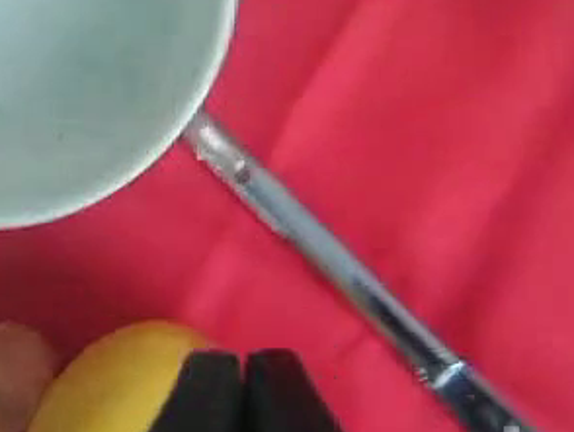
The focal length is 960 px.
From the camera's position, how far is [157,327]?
0.831 feet

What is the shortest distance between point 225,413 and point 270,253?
0.18 metres

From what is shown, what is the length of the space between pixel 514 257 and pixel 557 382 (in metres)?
0.03

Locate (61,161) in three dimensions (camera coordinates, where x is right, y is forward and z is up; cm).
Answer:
(-6.5, 27.3, 1.6)

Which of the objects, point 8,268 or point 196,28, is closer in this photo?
point 196,28

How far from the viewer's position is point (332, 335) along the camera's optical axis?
271 millimetres

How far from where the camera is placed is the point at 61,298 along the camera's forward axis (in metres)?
0.28

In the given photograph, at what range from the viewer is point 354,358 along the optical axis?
0.27 metres

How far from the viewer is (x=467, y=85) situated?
10.65 inches

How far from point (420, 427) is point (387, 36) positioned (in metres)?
0.11

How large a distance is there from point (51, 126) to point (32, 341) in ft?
0.21

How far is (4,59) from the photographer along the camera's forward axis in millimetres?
289

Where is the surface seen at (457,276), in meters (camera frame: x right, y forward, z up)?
(0.046, 0.267, -0.016)

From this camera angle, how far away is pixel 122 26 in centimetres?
28.4

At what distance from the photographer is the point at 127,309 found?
0.28m

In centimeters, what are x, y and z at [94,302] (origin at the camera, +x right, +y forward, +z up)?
(-5.7, 28.3, -2.5)

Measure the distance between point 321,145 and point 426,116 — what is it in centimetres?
3.1

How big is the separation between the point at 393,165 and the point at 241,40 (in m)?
0.06

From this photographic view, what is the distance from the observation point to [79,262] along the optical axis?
28.5 centimetres
